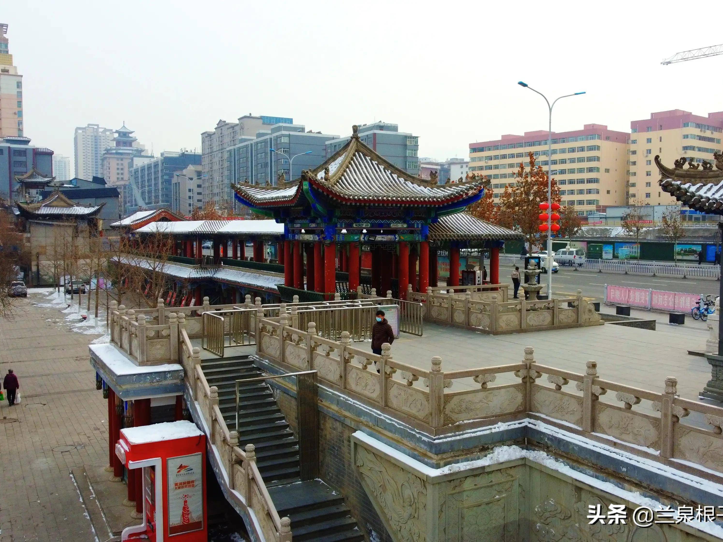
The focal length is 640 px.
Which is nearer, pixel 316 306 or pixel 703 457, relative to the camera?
pixel 703 457

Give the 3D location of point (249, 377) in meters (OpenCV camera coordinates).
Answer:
(-2.26, 2.16, 12.96)

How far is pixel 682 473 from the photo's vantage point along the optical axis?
7201 mm

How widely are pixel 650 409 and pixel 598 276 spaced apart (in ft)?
135

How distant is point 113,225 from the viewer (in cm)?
5389

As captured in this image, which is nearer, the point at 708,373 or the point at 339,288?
the point at 708,373

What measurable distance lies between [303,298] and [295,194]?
384cm

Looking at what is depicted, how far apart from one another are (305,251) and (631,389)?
23.5 m

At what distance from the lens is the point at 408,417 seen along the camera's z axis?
8.91 meters

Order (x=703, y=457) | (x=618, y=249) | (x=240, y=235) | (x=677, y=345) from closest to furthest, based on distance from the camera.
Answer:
(x=703, y=457) → (x=677, y=345) → (x=240, y=235) → (x=618, y=249)

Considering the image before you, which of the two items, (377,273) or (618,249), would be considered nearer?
(377,273)

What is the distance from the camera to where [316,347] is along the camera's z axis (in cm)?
1141

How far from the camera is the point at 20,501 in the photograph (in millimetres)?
13594

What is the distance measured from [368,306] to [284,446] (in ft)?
16.2

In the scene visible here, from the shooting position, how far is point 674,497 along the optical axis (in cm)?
721

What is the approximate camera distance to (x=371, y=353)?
11.7 meters

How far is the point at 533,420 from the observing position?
9.07 m

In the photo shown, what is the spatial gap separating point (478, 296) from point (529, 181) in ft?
77.1

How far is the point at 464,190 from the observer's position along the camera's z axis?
19941 mm

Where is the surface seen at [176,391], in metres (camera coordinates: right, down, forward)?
(-3.65, 2.37, 12.63)

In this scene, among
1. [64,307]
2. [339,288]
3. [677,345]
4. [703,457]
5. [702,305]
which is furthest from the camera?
[64,307]

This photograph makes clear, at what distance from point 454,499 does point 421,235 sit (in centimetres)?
1303

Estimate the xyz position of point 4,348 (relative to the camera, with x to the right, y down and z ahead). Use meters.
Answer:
(-17.18, 3.72, 30.67)
